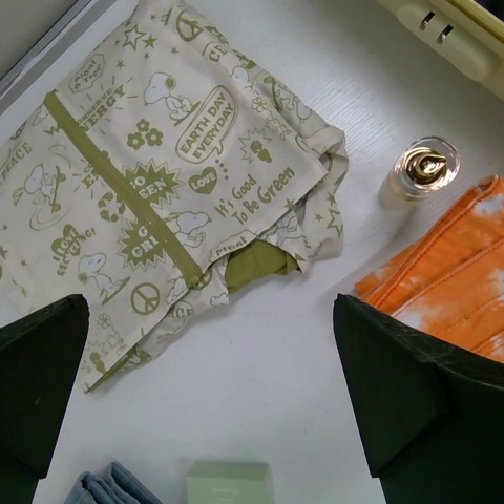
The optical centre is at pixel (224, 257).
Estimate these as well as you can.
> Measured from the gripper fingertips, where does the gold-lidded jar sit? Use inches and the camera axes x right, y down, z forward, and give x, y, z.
5.4, -2.9, 4.6
